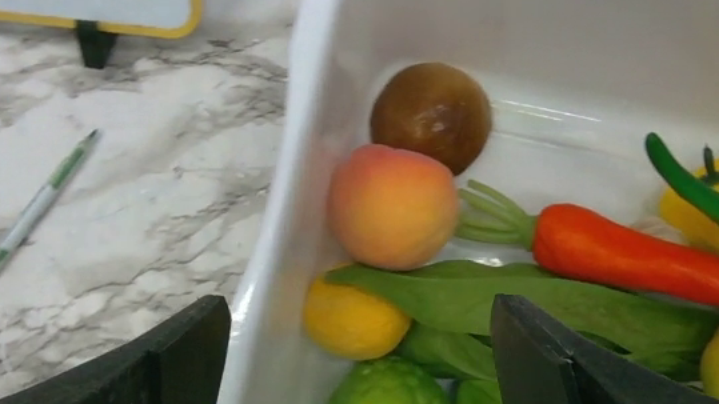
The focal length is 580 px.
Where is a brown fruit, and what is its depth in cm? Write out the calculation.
Position in the image: (431, 114)
Endpoints: (381, 92), (489, 134)
Apparent size = √((489 − 381)² + (134 − 92)²) = 116 px
Actual size ≈ 7.3 cm
Distance from the camera = focal length × actual size / apparent size = 580 × 7.3 / 116 = 36.5 cm
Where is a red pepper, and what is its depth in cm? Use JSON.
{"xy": [658, 260], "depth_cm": 31.0}
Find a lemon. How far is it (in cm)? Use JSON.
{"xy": [351, 318], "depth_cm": 30.8}
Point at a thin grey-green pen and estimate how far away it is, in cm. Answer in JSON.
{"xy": [31, 218], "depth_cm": 36.4}
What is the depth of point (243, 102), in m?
0.386
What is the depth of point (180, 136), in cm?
38.1
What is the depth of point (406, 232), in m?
0.302
